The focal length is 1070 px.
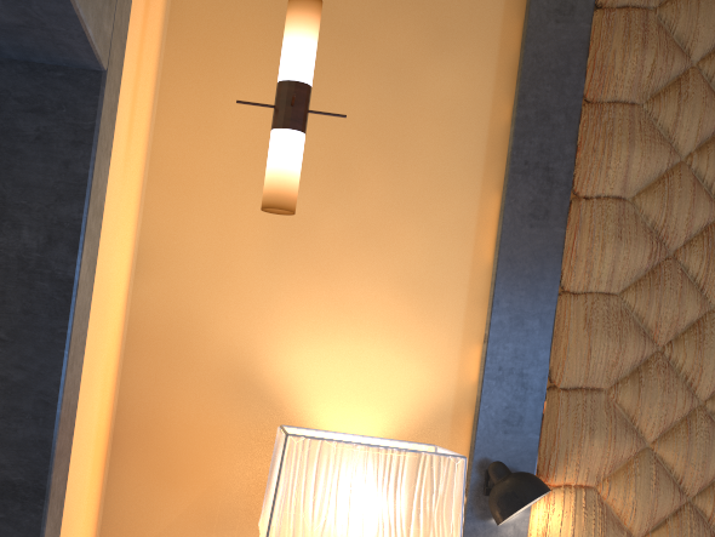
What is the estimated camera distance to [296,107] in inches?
104

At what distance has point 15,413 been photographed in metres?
1.98

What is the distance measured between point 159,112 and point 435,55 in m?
0.87

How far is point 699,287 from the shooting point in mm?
3381

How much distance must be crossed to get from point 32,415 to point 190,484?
4.25 ft

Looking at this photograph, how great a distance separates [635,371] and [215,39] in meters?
1.64

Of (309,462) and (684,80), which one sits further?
(684,80)

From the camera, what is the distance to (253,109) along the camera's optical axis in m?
3.35

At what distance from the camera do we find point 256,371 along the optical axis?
3275 millimetres

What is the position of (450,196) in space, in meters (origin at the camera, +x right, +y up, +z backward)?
(0.28, 0.22, -3.39)

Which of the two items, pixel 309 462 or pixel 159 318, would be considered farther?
pixel 159 318

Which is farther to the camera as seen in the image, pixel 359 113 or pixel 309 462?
pixel 359 113

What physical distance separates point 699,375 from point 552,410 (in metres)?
0.46

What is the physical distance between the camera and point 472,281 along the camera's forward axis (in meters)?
3.37

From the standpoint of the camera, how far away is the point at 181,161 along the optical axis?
130 inches

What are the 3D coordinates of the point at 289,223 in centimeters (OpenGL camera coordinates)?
(-21, 14, -333)

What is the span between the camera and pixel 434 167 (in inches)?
134

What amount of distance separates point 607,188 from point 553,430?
0.75 metres

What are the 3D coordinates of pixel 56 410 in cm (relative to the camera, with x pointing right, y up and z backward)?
(-57, -27, -199)

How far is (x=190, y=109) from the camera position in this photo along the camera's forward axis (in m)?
3.33

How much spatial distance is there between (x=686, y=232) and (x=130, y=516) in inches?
74.7
